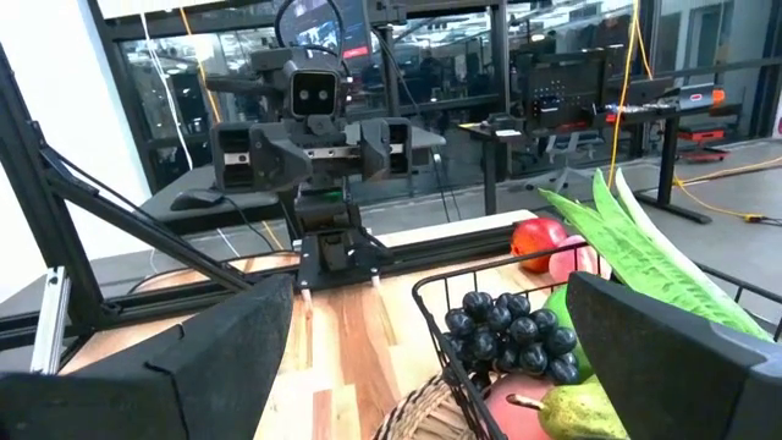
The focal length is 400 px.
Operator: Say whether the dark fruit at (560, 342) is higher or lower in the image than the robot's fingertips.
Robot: lower
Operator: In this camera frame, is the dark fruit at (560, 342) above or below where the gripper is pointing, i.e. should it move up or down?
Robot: down
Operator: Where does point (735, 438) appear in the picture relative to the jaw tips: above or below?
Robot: below
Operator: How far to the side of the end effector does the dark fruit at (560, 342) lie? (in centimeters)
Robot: 11.6 right
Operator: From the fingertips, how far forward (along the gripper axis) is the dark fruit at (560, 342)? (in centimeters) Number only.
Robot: 16.0
